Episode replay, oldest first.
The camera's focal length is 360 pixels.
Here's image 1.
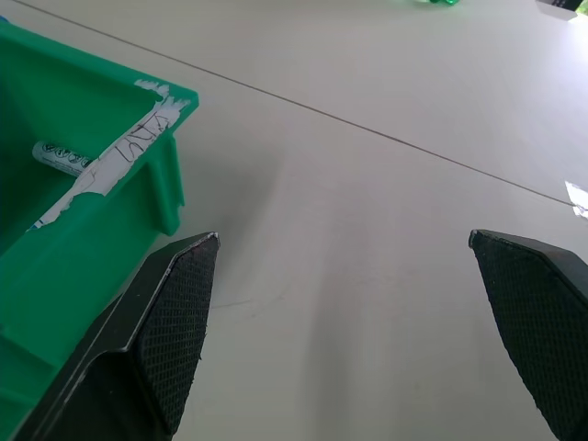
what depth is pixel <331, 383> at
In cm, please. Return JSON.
{"answer_cm": 15.9}
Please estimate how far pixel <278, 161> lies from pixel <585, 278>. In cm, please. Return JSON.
{"answer_cm": 18.6}
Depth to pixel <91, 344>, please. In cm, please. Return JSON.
{"answer_cm": 5.7}
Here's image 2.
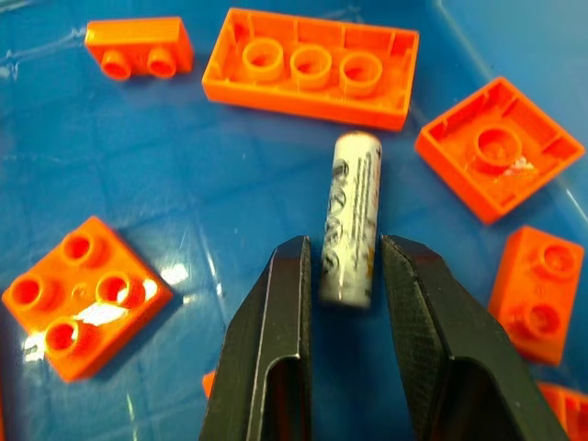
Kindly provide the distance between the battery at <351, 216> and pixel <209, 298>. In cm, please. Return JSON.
{"answer_cm": 4.7}
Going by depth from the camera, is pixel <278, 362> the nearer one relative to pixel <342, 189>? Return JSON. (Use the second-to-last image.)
{"answer": true}
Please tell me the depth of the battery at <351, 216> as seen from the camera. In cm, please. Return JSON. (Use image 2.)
{"answer_cm": 10.0}
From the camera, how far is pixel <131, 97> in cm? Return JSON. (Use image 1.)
{"answer_cm": 15.7}
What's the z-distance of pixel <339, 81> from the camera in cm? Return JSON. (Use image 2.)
{"answer_cm": 11.6}
